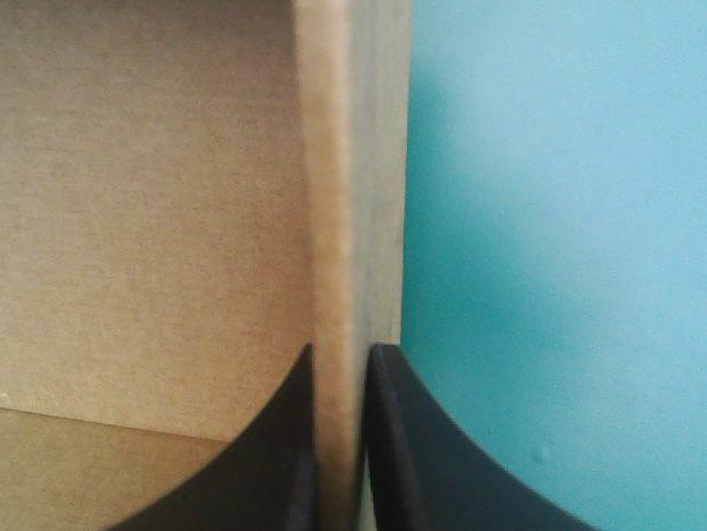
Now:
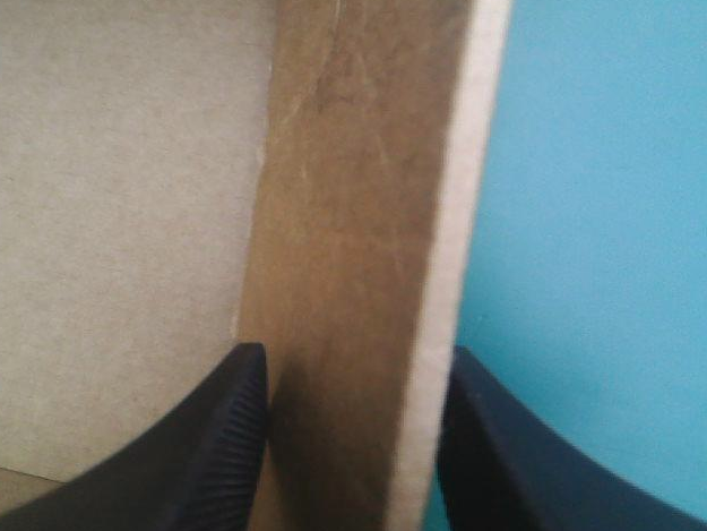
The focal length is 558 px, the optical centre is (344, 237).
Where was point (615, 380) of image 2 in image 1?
[567, 321]
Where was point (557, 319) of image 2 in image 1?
[518, 272]
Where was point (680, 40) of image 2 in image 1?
[627, 23]
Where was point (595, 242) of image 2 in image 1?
[551, 207]
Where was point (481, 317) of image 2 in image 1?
[455, 272]
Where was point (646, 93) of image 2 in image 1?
[596, 74]
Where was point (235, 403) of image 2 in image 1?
on the gripper
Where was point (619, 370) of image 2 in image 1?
[570, 313]
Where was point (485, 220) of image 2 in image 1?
[458, 190]
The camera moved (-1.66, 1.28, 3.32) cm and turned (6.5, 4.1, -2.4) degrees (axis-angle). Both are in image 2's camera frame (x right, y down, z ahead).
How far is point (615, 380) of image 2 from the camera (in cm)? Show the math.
Match in image 1: (567, 321)
Lens distortion: small
With the camera's turn undone = (567, 321) rotated by (-6.5, -4.1, 2.4) degrees = (522, 393)
Disparity in x = 522 - 615 = -93 px
Pixels from centre = 522 - 344 = 178 px
Depth = (focal length * move right - pixels from centre * move ahead) / disparity = (558 * (-1.66) - 178 * 3.32) / (-93) = (-926.28 - 590.96) / (-93) = -1517.24 / (-93) = 16.3 cm
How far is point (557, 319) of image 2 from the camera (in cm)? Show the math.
Match in image 1: (518, 272)
Lens distortion: small
With the camera's turn undone = (518, 272) rotated by (-6.5, -4.1, 2.4) degrees = (474, 341)
Disparity in x = 474 - 557 = -83 px
Pixels from centre = 474 - 344 = 130 px
Depth = (focal length * move right - pixels from centre * move ahead) / disparity = (558 * (-1.66) - 130 * 3.32) / (-83) = (-926.28 - 431.6) / (-83) = -1357.88 / (-83) = 16.4 cm
